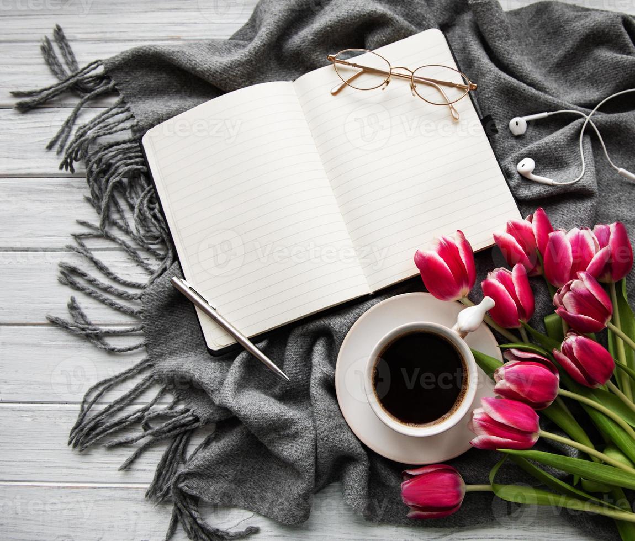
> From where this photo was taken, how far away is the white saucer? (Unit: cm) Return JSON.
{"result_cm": 60.1}
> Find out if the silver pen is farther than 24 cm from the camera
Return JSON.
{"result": true}
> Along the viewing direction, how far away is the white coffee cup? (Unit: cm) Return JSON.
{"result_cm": 57.8}
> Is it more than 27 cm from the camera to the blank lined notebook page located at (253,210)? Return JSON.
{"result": true}
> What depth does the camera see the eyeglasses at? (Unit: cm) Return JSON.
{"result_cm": 63.5}
